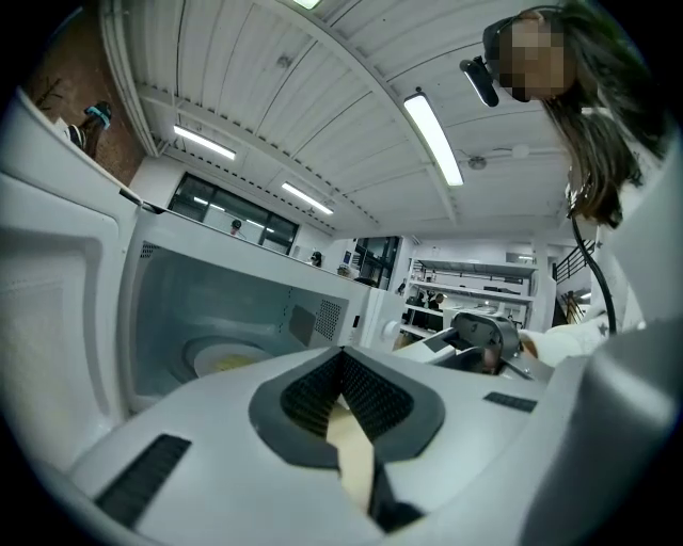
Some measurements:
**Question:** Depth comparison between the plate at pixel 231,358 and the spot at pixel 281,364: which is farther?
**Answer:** the plate at pixel 231,358

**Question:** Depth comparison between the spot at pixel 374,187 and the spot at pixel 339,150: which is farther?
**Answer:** the spot at pixel 374,187

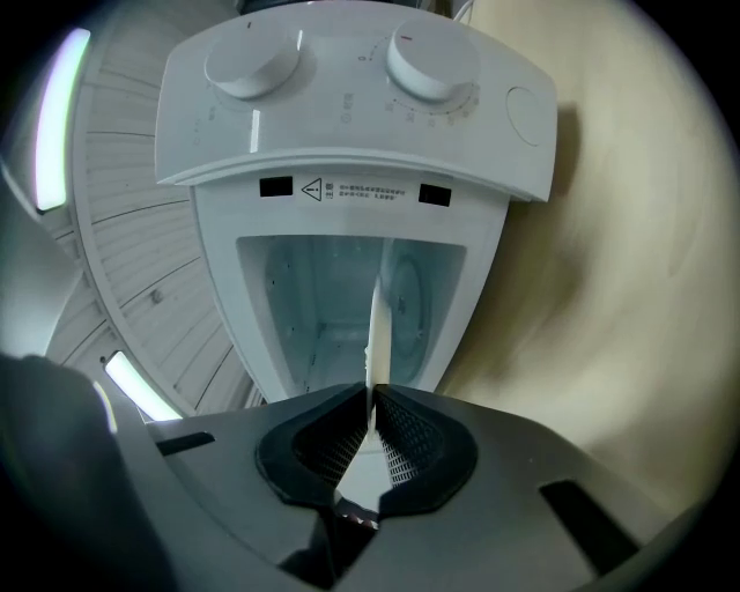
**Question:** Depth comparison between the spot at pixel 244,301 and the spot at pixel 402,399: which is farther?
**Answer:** the spot at pixel 244,301

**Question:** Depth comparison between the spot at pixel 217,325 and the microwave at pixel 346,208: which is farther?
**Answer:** the spot at pixel 217,325

